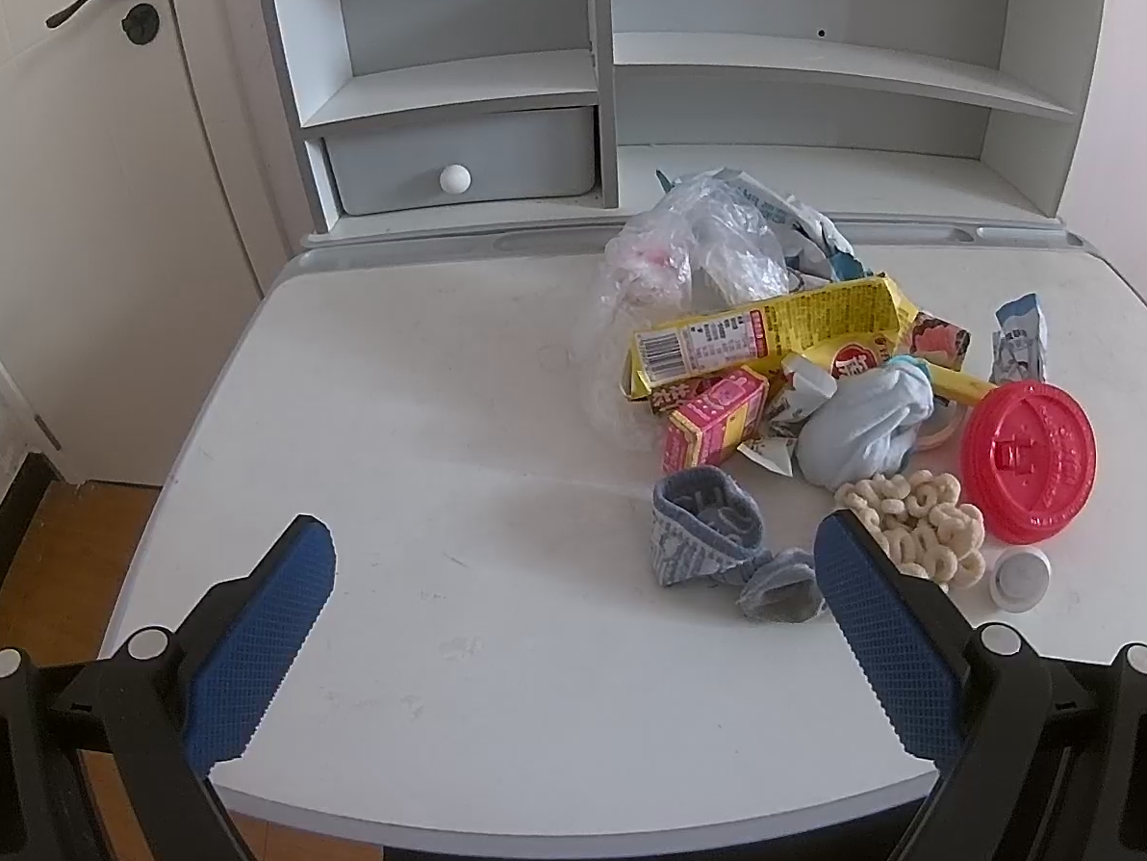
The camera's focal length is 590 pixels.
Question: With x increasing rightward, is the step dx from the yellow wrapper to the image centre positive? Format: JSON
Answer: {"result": "no"}

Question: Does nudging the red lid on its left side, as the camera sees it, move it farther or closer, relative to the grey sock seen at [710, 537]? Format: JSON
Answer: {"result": "farther"}

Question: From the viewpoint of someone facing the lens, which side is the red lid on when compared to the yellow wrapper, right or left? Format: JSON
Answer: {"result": "left"}

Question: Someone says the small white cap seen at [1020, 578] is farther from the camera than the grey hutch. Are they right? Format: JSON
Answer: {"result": "no"}

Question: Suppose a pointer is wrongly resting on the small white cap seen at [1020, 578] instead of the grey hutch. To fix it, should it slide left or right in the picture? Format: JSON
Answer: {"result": "left"}

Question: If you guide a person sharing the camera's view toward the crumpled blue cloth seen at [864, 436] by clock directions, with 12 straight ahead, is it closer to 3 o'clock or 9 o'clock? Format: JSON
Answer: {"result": "3 o'clock"}

